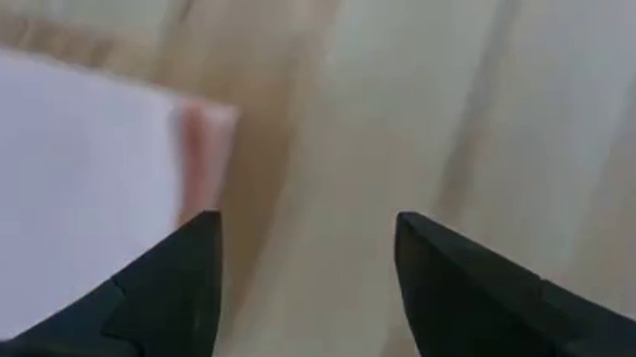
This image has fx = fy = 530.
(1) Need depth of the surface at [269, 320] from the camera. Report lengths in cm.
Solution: That's 18.6cm.
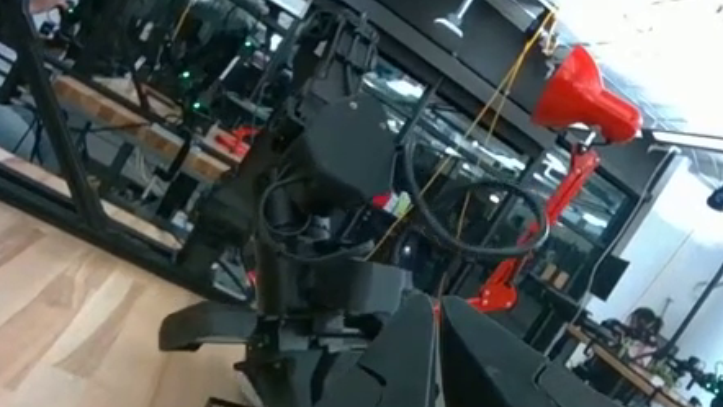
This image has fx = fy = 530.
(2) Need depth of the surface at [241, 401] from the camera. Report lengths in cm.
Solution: That's 56.3cm.
